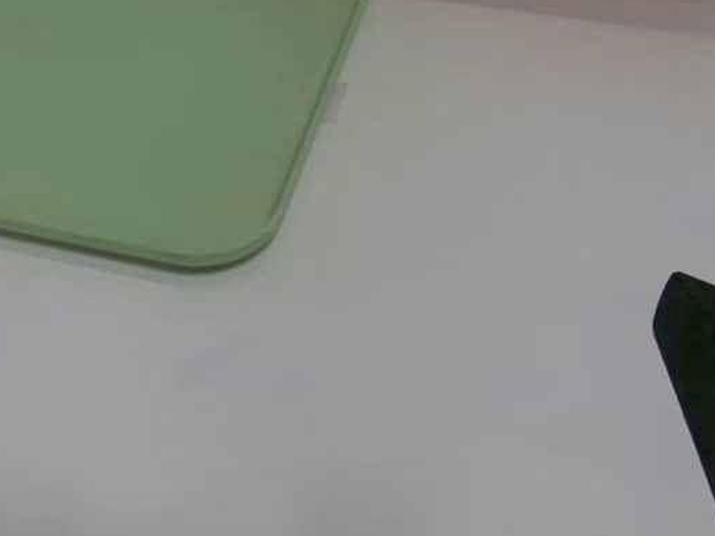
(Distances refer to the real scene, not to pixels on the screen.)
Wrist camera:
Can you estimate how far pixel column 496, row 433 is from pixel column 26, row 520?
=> 0.156 m
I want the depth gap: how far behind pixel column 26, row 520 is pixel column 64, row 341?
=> 0.050 m
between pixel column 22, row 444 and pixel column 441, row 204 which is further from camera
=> Pixel column 441, row 204
